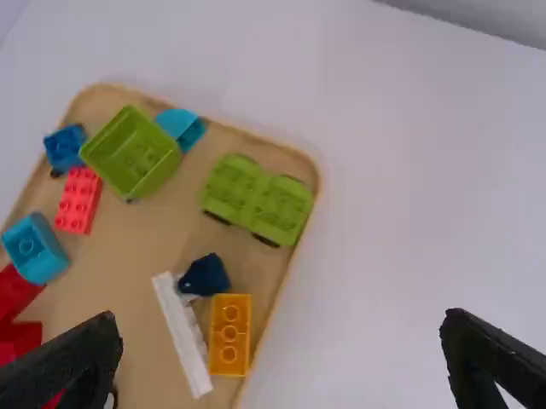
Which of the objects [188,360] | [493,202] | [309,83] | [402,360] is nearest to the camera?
[188,360]

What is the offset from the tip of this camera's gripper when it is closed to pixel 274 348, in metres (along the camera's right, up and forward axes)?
(-0.006, -0.089, 0.196)

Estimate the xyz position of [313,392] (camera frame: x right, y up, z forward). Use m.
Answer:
(0.028, -0.158, 0.282)

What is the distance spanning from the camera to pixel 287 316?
296 millimetres

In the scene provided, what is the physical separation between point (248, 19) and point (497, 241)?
1.109 ft

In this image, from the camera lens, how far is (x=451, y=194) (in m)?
0.310

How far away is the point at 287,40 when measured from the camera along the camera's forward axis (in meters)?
0.354

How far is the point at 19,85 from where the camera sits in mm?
362

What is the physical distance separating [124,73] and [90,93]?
0.041 meters

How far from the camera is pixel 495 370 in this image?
7.2 centimetres

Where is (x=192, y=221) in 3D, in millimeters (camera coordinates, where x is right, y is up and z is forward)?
(-83, -13, 315)

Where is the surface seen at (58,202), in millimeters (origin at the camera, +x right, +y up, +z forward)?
(-217, 5, 323)

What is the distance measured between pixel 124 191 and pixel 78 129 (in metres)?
0.098

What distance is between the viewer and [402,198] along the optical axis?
1.024 feet

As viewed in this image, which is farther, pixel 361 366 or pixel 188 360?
pixel 361 366

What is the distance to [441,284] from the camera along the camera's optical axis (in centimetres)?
29.4

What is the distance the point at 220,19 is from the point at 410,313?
14.14 inches

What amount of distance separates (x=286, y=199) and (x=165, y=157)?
0.109m

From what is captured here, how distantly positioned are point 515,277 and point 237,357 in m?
0.251

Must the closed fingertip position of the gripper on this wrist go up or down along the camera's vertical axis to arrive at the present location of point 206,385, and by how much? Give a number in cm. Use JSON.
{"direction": "down", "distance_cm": 10.0}

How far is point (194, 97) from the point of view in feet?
1.136

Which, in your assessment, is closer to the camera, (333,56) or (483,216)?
(483,216)

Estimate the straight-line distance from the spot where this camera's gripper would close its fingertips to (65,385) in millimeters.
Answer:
53

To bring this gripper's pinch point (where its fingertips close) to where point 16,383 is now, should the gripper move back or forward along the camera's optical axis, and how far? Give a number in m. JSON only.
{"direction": "back", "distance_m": 0.035}

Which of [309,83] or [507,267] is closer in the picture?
[507,267]

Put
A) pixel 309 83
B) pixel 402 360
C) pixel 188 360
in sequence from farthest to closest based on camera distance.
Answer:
1. pixel 309 83
2. pixel 402 360
3. pixel 188 360

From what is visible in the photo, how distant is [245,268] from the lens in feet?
0.994
